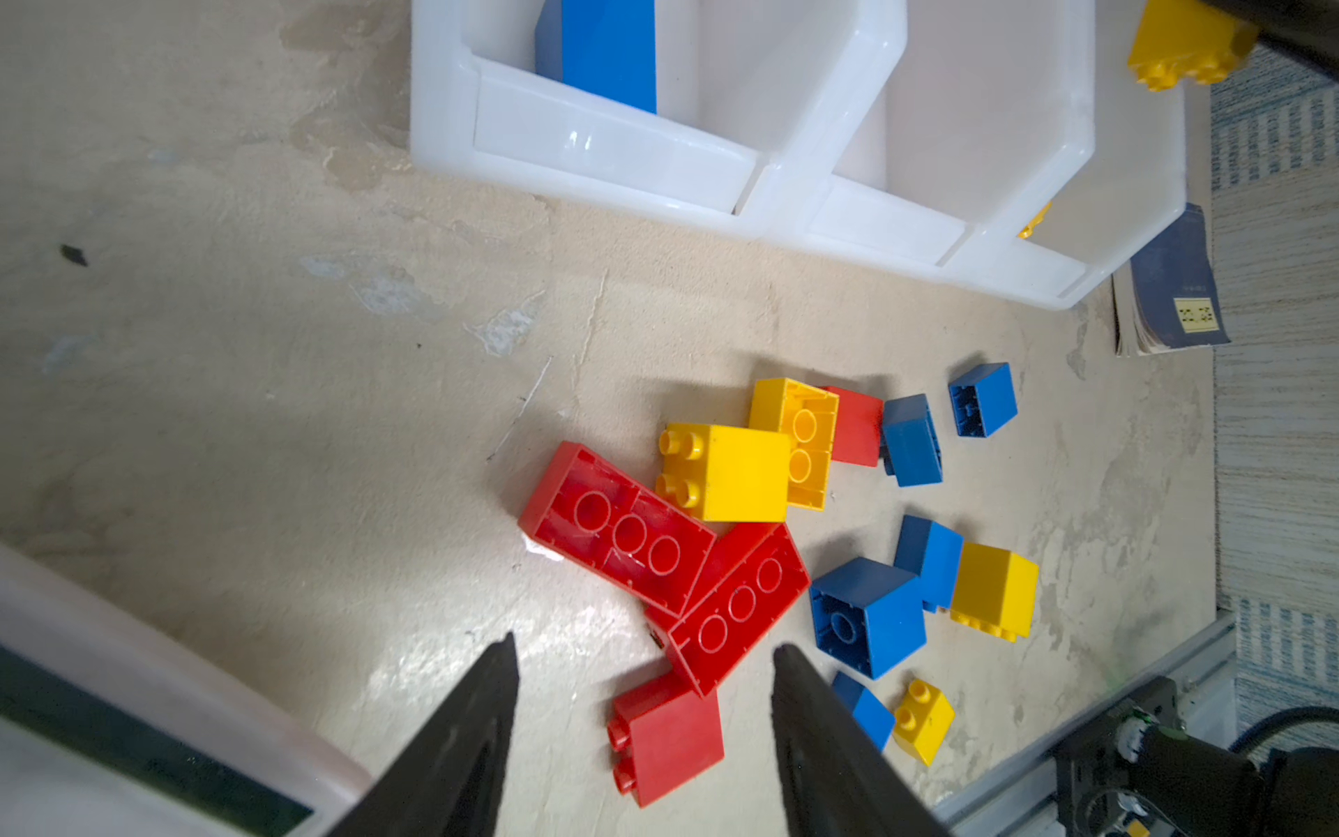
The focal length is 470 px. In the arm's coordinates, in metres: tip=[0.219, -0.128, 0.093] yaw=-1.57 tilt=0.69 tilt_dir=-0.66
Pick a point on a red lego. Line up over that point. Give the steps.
Red lego: at (593, 515)
Going straight down, the gripper lands at: (533, 569)
Offset right in the picture ≈ 0.015 m
Offset up in the picture ≈ 0.020 m
Picture right, in the arm's axes = (cos(yaw), sin(yaw)) = (cos(-1.57), sin(-1.57)) = (0.001, -1.000)
Picture up, in the arm's axes = (-sin(yaw), cos(yaw)) = (1.000, 0.001)
Move = offset right * picture right + offset up * picture up = 0.015 * (0.001, -1.000) + 0.020 * (1.000, 0.001) = (0.020, -0.015) m
Goal = tip + move = (0.219, -0.128) + (0.020, -0.015) = (0.239, -0.143) m
Length of the move = sqrt(0.020^2 + (-0.015)^2) = 0.025 m
Lined up before the move (within 0.02 m)? 0.025 >= 0.02, so no
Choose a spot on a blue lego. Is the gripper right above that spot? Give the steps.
Blue lego: at (867, 597)
Going straight down, the gripper lands at: (533, 569)
Offset right in the picture ≈ 0.144 m
Offset up in the picture ≈ -0.024 m
Picture right, in the arm's axes = (cos(yaw), sin(yaw)) = (cos(-1.57), sin(-1.57)) = (0.001, -1.000)
Picture up, in the arm's axes = (-sin(yaw), cos(yaw)) = (1.000, 0.001)
Move = offset right * picture right + offset up * picture up = 0.144 * (0.001, -1.000) + (-0.024) * (1.000, 0.001) = (-0.024, -0.144) m
Goal = tip + move = (0.219, -0.128) + (-0.024, -0.144) = (0.195, -0.272) m
Length of the move = sqrt((-0.024)^2 + (-0.144)^2) = 0.146 m
Lined up (within 0.02 m)? 0.146 >= 0.02, so no
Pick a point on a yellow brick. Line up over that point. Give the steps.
Yellow brick: at (727, 466)
Going straight down, the gripper lands at: (533, 569)
Offset right in the picture ≈ 0.062 m
Offset up in the picture ≈ 0.035 m
Picture right, in the arm's axes = (cos(yaw), sin(yaw)) = (cos(-1.57), sin(-1.57)) = (0.001, -1.000)
Picture up, in the arm's axes = (-sin(yaw), cos(yaw)) = (1.000, 0.001)
Move = offset right * picture right + offset up * picture up = 0.062 * (0.001, -1.000) + 0.035 * (1.000, 0.001) = (0.035, -0.062) m
Goal = tip + move = (0.219, -0.128) + (0.035, -0.062) = (0.254, -0.190) m
Length of the move = sqrt(0.035^2 + (-0.062)^2) = 0.071 m
Lined up before the move (within 0.02 m)? 0.071 >= 0.02, so no
